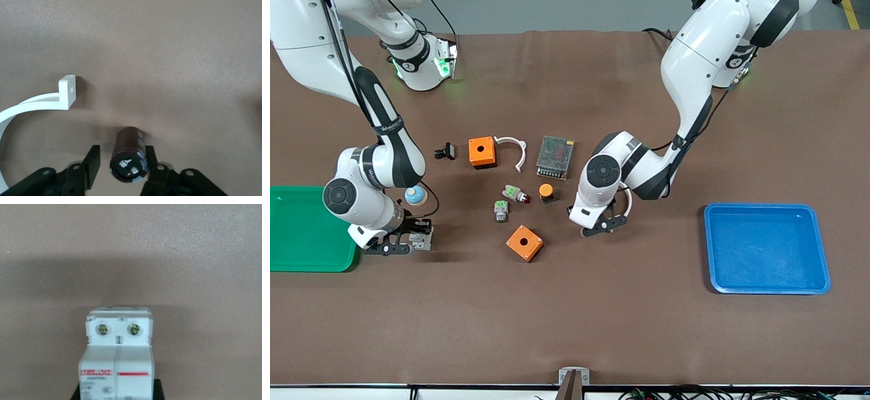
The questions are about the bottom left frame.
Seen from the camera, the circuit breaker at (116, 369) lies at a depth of 13 centimeters.
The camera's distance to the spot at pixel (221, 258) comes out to 17 centimeters.
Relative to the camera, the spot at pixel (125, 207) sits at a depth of 16 centimeters.
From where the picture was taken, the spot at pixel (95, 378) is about 13 centimeters away.
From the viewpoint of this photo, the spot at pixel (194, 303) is 17 centimeters away.
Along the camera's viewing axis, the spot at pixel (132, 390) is 13 centimeters out.
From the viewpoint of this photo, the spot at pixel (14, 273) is 18 centimeters away.
